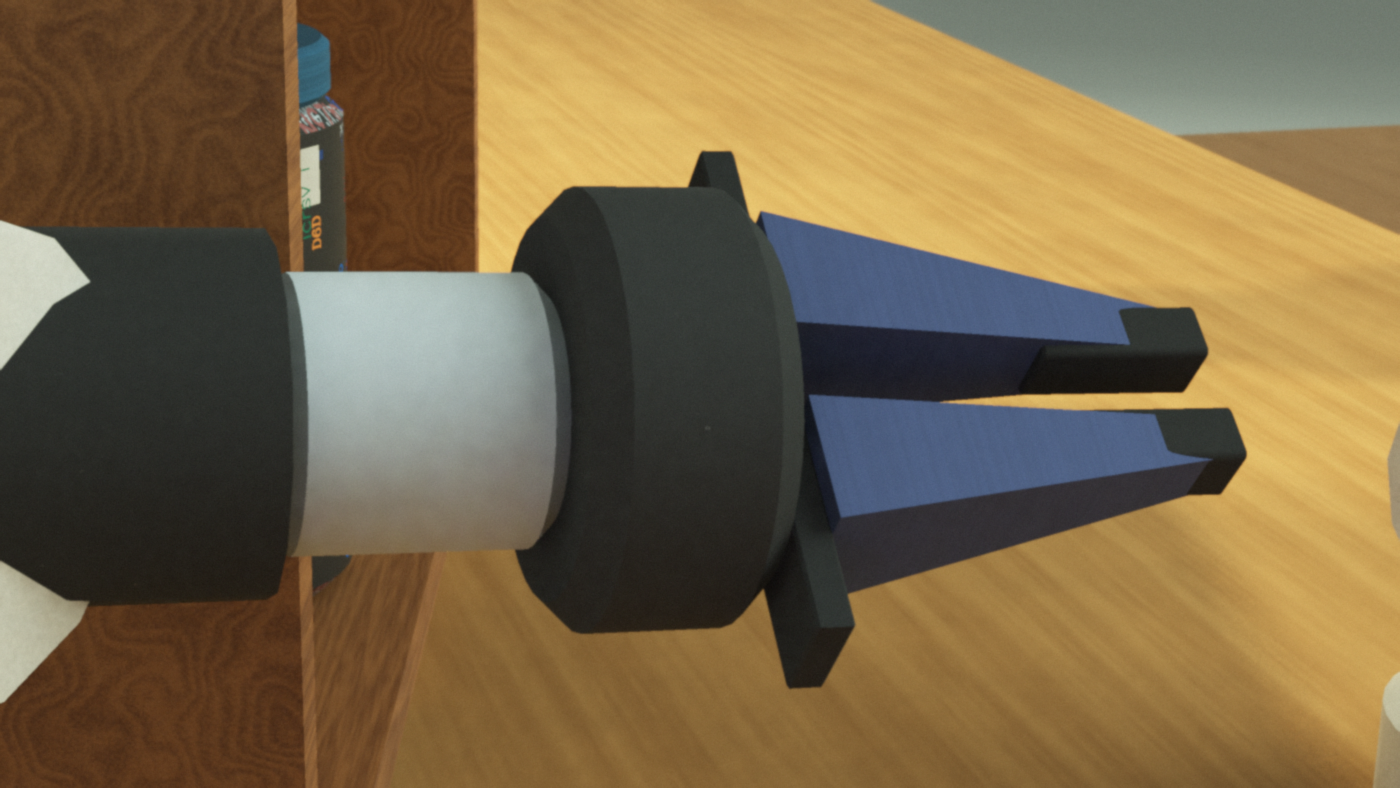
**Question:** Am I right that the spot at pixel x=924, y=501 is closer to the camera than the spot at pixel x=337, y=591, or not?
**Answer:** yes

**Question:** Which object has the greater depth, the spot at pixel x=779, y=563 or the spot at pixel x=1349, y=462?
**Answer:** the spot at pixel x=1349, y=462

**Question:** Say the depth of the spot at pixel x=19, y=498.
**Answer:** 33.9cm

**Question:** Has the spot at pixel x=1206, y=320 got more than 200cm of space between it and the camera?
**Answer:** no

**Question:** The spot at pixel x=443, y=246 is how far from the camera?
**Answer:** 83.1cm

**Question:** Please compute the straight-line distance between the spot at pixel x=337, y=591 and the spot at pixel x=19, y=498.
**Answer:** 34.5cm

